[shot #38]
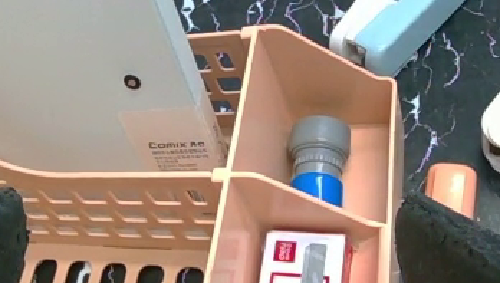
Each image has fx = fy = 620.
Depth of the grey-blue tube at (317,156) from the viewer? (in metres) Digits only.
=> 0.326
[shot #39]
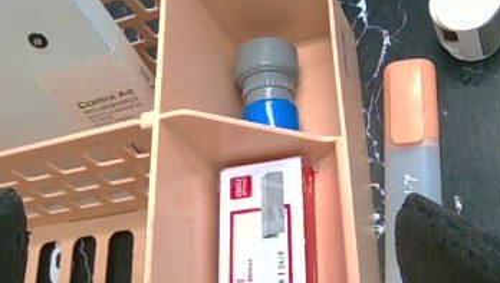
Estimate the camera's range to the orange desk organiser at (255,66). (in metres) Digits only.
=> 0.303
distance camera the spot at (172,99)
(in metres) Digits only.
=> 0.251
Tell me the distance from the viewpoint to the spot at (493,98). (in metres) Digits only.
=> 0.282
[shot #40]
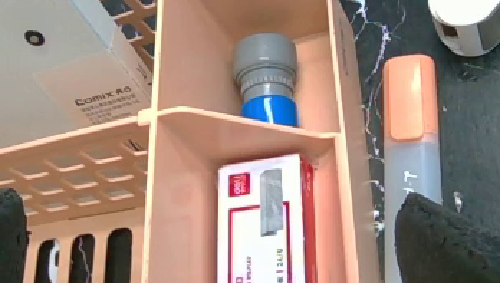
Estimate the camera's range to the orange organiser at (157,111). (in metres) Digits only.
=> 0.237
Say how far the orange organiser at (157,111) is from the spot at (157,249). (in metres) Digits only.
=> 0.053
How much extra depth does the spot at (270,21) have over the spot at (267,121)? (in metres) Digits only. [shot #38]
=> 0.113
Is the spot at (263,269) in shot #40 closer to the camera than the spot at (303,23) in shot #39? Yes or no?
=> Yes
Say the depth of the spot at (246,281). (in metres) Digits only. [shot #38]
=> 0.281
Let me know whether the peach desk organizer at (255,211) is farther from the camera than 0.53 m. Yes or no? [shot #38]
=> No
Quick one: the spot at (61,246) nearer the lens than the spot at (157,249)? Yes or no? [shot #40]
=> No
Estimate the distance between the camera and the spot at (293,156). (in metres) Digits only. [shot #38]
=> 0.335
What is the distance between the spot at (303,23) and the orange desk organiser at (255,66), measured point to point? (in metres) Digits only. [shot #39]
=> 0.035
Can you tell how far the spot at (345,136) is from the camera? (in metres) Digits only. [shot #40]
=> 0.254
